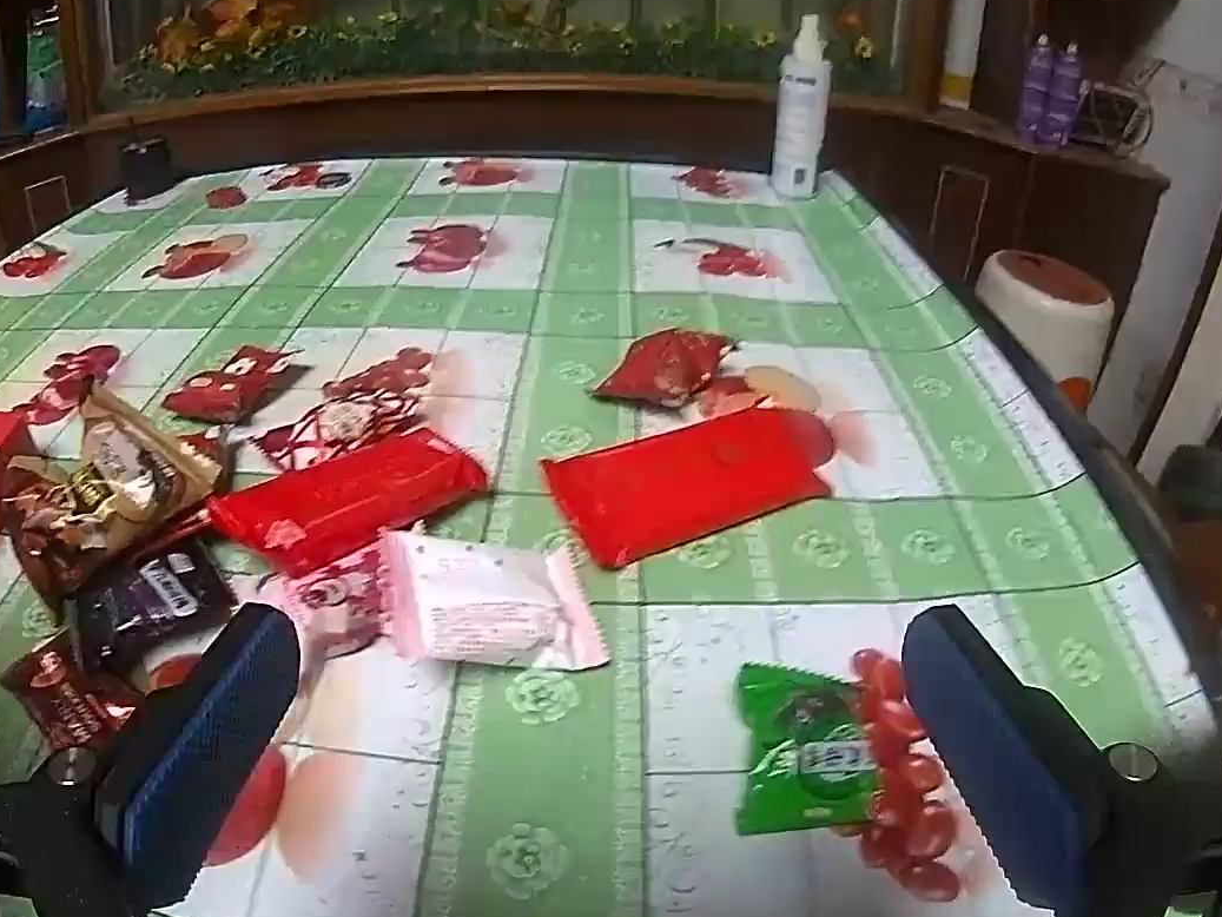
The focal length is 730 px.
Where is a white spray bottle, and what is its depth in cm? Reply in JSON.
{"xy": [804, 67], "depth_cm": 58.4}
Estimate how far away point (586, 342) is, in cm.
40.4
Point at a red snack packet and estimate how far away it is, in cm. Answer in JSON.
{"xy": [640, 499], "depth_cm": 27.7}
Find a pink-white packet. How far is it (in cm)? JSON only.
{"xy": [490, 605], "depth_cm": 21.8}
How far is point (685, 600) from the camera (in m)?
0.251
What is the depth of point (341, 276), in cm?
47.5
